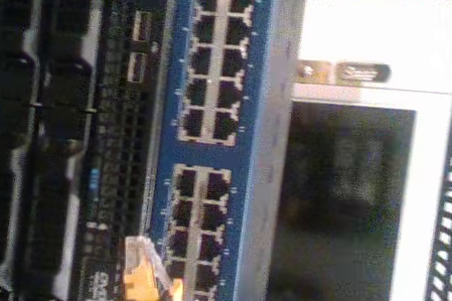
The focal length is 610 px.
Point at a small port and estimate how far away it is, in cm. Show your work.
Position in the image: (143, 17)
Edge pixels: (141, 11), (141, 40)
Span in the image = 40 - 11 = 29 px
True span: about 1.3 cm
Distance = focal length * true span / span in the image = 610 * 1.3 / 29 = 27.3 cm
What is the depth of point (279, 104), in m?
0.37
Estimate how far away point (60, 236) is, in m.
0.28
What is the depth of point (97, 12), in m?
0.28
